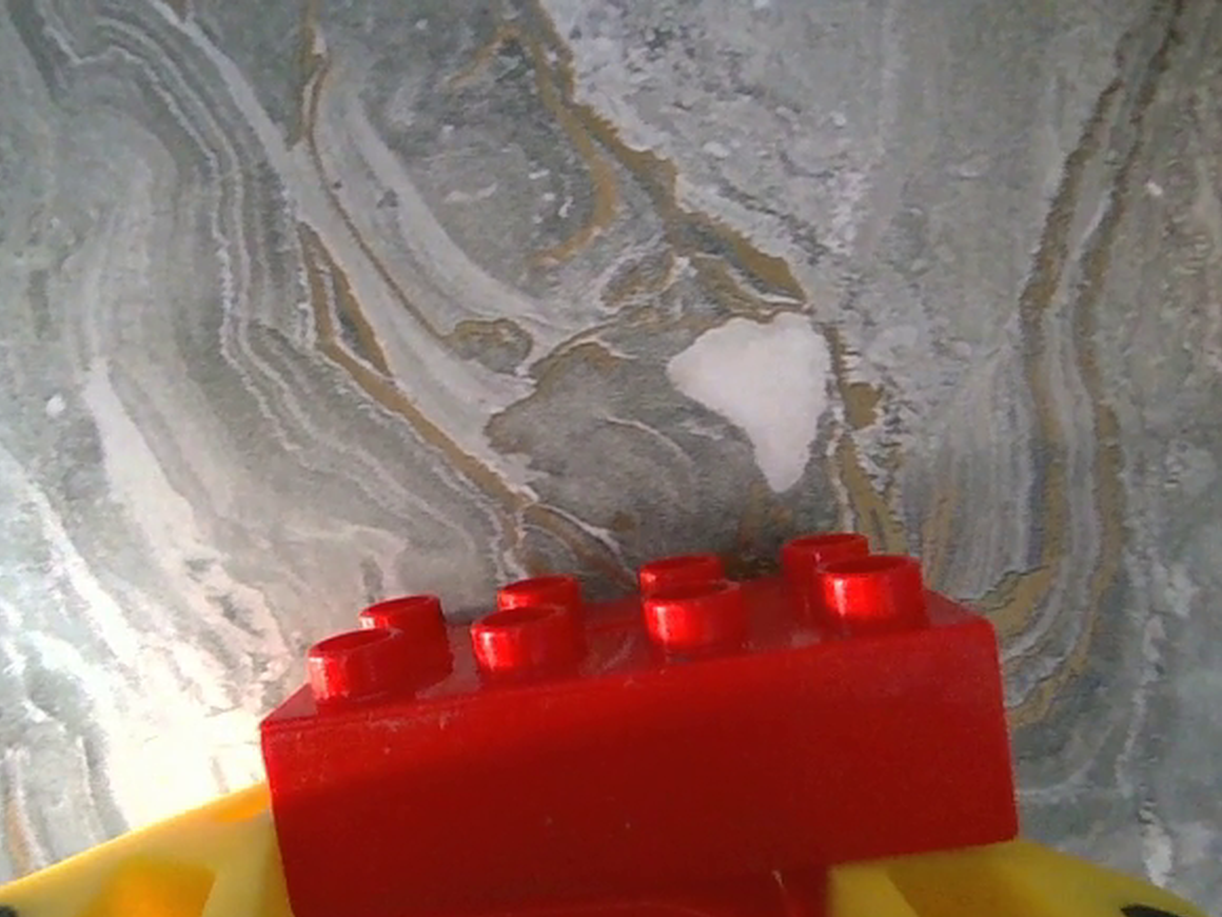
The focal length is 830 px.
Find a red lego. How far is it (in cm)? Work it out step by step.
Location: (708, 728)
Opposite edges: (271, 785), (1000, 675)
Apparent size = √((1000 - 271)² + (785 - 675)²) = 737 px
True size ≈ 6.2 cm
Distance = focal length · true size / apparent size = 830 · 6.2 / 737 = 7.0 cm
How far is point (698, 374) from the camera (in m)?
0.102
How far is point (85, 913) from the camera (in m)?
0.063
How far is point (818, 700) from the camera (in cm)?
6.8
